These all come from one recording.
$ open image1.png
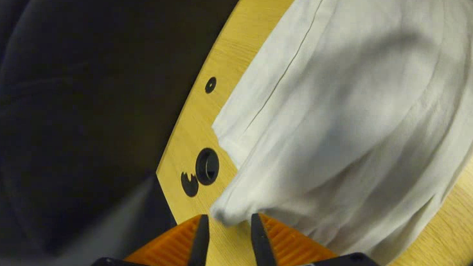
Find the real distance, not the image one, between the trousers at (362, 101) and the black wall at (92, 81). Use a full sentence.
Going straight from the trousers at (362, 101) to the black wall at (92, 81) covers 277 millimeters.
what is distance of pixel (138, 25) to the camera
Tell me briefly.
The range from the camera to pixel (138, 25) is 194 millimeters.
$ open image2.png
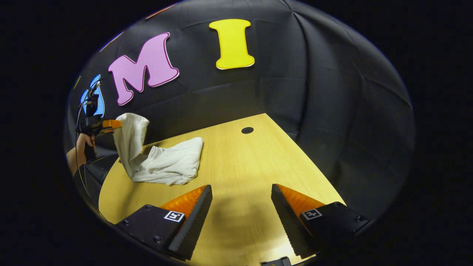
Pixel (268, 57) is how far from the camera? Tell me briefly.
The distance between the lens and pixel (268, 57) is 408 millimeters.
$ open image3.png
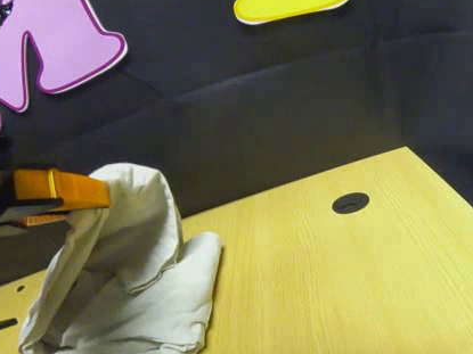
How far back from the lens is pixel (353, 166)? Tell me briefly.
Pixel (353, 166) lies at roughly 622 millimeters from the camera.
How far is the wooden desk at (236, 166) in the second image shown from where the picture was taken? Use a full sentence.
Judging by eye, the wooden desk at (236, 166) in the second image shown is 363 millimeters from the camera.
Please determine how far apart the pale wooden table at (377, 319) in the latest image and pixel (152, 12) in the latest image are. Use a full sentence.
The distance from the pale wooden table at (377, 319) in the latest image to pixel (152, 12) in the latest image is 514 millimeters.
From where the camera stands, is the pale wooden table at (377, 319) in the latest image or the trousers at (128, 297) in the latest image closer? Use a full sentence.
Comparing the pale wooden table at (377, 319) in the latest image and the trousers at (128, 297) in the latest image, the smaller distance from the camera belongs to the pale wooden table.
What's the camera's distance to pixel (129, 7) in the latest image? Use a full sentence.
Measured from the camera, pixel (129, 7) in the latest image is 452 millimeters away.
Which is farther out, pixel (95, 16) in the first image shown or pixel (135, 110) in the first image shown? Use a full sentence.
Of pixel (95, 16) in the first image shown and pixel (135, 110) in the first image shown, the more remote from the camera is pixel (135, 110) in the first image shown.
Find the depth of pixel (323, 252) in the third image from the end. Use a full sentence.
Measured from the camera, pixel (323, 252) in the third image from the end is 84 millimeters away.
